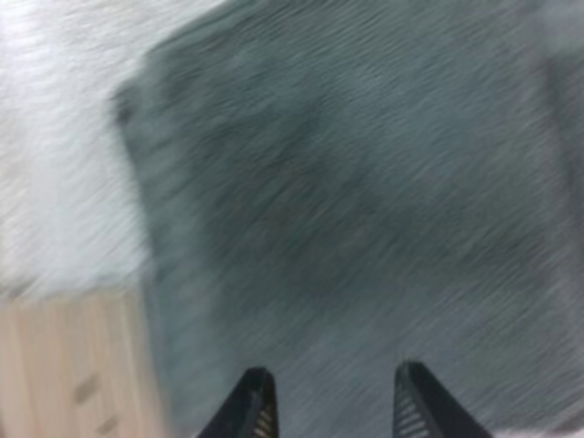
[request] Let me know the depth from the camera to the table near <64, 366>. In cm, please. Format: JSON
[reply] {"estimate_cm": 23.6}
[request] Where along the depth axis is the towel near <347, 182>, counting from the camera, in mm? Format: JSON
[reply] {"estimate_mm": 198}
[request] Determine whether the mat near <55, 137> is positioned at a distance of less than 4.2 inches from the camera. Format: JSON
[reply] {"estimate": false}
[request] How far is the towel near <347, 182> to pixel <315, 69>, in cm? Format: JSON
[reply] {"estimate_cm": 4.1}
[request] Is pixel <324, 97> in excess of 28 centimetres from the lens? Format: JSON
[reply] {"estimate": false}
